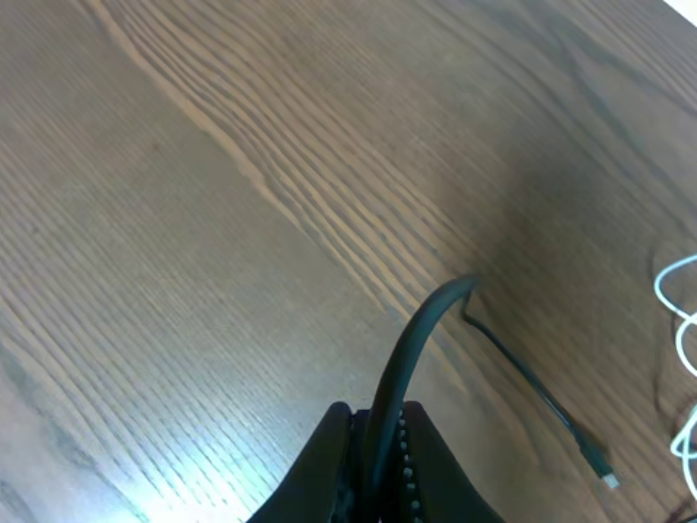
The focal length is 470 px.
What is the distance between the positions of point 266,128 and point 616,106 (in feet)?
0.88

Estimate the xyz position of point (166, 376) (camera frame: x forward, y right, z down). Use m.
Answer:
(0.306, -0.115, 0.073)

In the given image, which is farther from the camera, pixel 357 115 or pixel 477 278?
pixel 357 115

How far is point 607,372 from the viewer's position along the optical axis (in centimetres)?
30.4

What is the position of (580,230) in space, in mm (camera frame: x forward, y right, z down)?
(327, 166, -22)

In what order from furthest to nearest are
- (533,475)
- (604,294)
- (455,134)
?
(455,134), (604,294), (533,475)

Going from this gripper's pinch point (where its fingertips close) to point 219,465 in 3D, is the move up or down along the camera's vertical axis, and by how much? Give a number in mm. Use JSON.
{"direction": "down", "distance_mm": 92}

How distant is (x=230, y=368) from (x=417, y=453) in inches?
10.03

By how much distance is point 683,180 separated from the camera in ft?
1.10

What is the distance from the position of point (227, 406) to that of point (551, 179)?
273 millimetres

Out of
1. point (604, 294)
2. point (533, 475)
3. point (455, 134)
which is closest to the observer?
point (533, 475)

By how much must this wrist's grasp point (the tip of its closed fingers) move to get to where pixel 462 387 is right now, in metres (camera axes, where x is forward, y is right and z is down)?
(0.208, 0.070, 0.048)

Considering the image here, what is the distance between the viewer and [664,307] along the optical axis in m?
0.31

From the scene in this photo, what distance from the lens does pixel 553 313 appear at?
31.4 cm

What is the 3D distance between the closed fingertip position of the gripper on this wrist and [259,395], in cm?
22.3

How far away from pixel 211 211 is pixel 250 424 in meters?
0.14

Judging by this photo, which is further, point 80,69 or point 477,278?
point 80,69

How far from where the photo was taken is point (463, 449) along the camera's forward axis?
29.4 centimetres

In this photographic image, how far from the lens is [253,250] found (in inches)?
12.77

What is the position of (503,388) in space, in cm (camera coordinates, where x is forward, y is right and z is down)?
(30.3, 10.1, 8.3)

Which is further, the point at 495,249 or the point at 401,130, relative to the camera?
the point at 401,130

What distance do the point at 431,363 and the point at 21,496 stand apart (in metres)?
0.26

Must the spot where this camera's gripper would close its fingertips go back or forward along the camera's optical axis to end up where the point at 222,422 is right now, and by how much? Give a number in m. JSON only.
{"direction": "forward", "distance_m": 0.204}

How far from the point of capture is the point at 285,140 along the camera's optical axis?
0.34 m

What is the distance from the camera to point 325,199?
333mm

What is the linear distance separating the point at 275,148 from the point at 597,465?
0.30m

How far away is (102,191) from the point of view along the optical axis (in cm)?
33.4
